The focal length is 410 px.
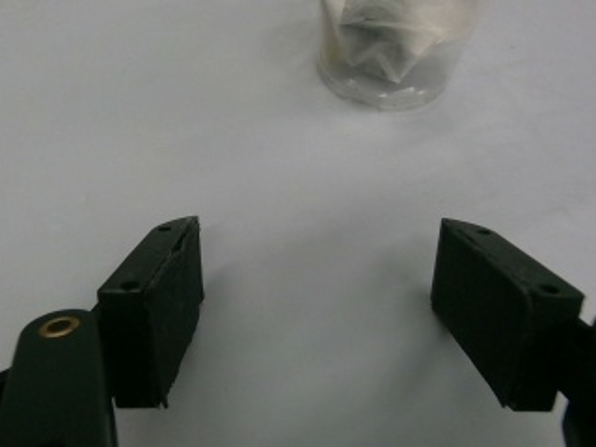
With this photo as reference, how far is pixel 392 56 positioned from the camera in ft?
0.417

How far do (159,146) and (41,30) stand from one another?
0.283ft

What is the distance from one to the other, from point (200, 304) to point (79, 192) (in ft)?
0.187

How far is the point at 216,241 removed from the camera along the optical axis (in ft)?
0.383

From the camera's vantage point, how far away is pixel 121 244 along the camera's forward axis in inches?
4.53

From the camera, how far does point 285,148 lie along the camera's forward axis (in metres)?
0.135

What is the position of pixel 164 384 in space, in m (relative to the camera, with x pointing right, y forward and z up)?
(-0.023, 0.069, -0.028)

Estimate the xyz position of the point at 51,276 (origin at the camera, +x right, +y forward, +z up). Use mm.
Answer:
(-69, 109, -15)

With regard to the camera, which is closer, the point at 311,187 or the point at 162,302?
the point at 162,302

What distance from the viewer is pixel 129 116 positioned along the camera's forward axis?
0.140 m

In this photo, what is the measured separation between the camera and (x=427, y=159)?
135 millimetres

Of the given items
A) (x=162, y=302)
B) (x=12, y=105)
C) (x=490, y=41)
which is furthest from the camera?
(x=490, y=41)

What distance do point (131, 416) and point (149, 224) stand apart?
5.2 cm

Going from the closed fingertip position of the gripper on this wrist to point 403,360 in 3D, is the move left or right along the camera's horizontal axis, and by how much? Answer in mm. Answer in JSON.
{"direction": "right", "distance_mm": 22}

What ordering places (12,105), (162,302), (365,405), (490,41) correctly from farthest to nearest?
(490,41)
(12,105)
(365,405)
(162,302)

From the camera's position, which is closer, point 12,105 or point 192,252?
point 192,252

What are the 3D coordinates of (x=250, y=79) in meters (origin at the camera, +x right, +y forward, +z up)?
(-0.018, 0.152, 0.054)

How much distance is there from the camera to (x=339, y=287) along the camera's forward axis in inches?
4.38

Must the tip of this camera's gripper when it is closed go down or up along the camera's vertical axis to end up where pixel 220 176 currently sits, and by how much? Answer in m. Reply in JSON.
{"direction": "up", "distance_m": 0.023}

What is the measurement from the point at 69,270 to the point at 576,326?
0.117 meters

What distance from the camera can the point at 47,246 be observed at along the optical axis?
114 mm

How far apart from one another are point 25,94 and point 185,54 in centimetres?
6.1

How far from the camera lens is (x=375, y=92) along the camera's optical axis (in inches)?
5.83

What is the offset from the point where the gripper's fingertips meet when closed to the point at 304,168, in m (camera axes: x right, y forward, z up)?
(-0.002, 0.017, 0.025)

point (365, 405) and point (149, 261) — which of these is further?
point (365, 405)

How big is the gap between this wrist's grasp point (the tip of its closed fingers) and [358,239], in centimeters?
1.4

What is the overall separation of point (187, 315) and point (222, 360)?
0.076ft
